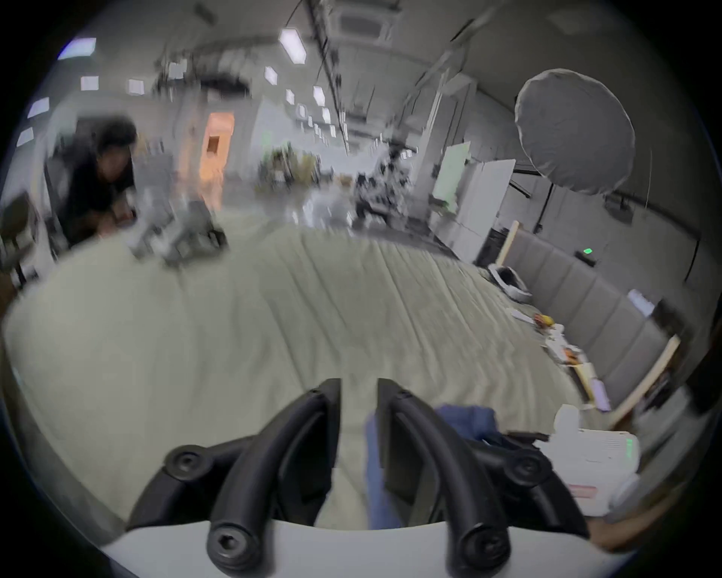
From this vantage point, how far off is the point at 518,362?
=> The camera is 17.6 inches from the point at 518,362.
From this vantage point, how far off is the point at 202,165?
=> The camera is 186.8 inches from the point at 202,165.
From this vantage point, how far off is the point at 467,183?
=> The camera is 130.3 inches from the point at 467,183.
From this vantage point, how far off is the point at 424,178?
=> The camera is 201.3 inches from the point at 424,178.
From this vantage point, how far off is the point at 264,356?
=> The camera is 10.8 inches from the point at 264,356.
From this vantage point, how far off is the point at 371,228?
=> The camera is 136.2 inches from the point at 371,228.
